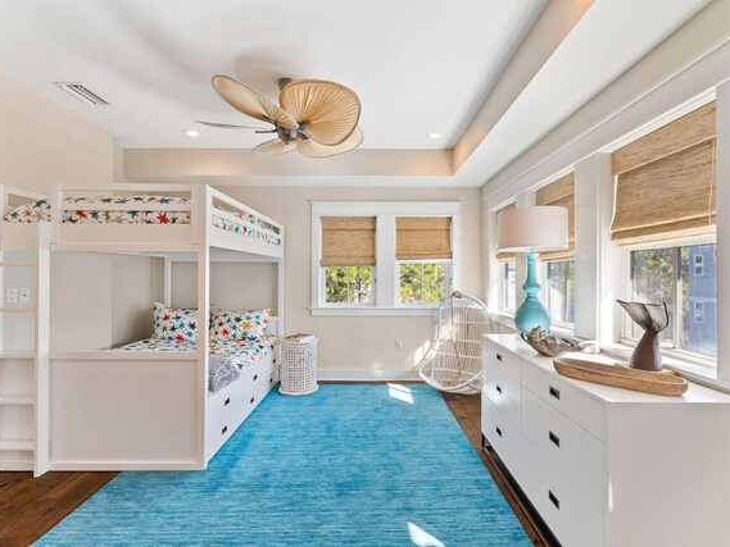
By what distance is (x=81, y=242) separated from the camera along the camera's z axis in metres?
2.16

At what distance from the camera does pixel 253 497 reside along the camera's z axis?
6.13ft

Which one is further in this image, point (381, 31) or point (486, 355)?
point (486, 355)

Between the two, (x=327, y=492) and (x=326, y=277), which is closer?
(x=327, y=492)

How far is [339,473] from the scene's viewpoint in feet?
6.82

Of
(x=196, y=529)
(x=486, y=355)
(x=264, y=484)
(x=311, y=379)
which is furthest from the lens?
(x=311, y=379)

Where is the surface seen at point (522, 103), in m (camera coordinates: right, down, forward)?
(0.98, -1.06, 2.02)

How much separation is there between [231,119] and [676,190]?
3151 millimetres

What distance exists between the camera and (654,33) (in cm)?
140

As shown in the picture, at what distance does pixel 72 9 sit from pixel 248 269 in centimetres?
262

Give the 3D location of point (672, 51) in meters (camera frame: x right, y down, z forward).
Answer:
(1.34, -0.96, 1.39)

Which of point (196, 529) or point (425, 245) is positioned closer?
point (196, 529)

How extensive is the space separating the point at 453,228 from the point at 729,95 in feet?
9.29

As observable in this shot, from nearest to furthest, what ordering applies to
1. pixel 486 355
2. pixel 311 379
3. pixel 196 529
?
pixel 196 529 → pixel 486 355 → pixel 311 379

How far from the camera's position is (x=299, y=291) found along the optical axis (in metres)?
4.02

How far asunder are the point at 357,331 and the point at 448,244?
5.06ft

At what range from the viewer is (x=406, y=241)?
158 inches

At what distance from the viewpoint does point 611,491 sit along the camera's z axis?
1.10 m

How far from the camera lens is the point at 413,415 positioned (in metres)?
2.90

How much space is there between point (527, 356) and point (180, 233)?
224cm

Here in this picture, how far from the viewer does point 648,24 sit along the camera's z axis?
1355mm

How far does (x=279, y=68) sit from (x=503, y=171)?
7.54 feet

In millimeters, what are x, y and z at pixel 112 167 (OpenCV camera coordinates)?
(-2509, -1060, 3354)
